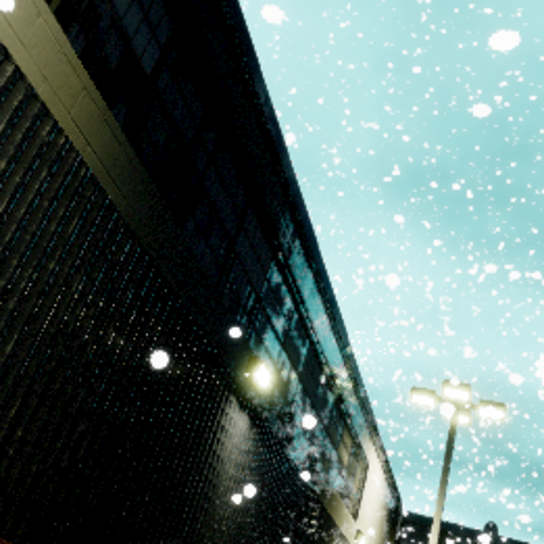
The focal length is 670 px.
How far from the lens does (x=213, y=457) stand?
7888 mm

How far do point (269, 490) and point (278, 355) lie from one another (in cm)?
202

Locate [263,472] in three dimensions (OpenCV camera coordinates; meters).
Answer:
(-0.17, 2.87, 9.63)

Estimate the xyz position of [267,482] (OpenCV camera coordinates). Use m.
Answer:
(-0.11, 3.09, 9.87)

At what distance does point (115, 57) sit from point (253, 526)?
22.4 ft

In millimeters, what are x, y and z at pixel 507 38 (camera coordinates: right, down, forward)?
(1258, -1269, 3713)

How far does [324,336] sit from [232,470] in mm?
3823

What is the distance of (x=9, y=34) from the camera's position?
408 centimetres

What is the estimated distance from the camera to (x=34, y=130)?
4.39m

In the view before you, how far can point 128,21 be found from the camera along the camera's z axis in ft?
18.0

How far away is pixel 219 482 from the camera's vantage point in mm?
8158

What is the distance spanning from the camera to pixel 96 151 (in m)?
5.06

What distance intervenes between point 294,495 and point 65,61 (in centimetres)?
866

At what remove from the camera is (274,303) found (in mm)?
9624

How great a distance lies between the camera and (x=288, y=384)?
1071cm

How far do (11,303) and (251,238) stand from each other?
14.6 ft

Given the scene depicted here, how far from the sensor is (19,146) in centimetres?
428
